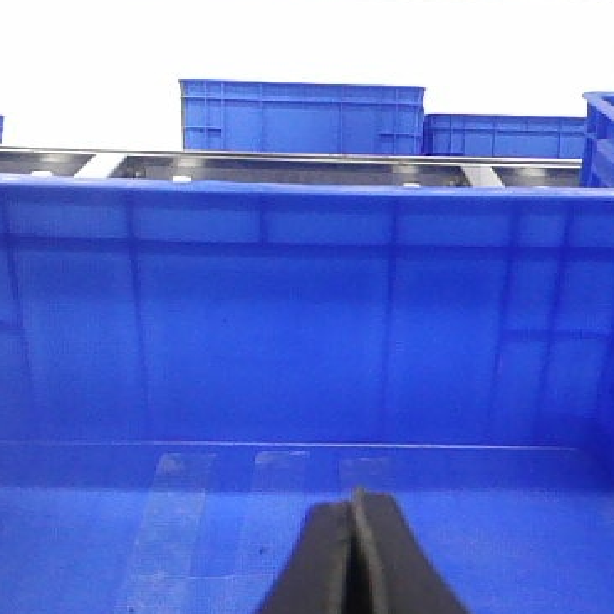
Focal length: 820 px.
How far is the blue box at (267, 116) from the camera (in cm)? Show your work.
Physical size ≈ 32.8 cm
Opposite edges: (184, 114), (422, 121)
Apparent size = √((422 - 184)² + (121 - 114)²) = 238 px
Distance = focal length · physical size / apparent size = 820 · 32.8 / 238 = 113.0 cm
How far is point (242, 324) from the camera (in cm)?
43.5
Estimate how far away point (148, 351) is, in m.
0.441
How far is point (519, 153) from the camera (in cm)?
129.6
